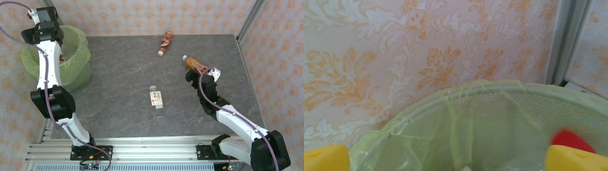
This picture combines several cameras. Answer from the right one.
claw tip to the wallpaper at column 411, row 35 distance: 102 mm
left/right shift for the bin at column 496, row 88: right 43 mm
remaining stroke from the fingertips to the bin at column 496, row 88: 84 mm
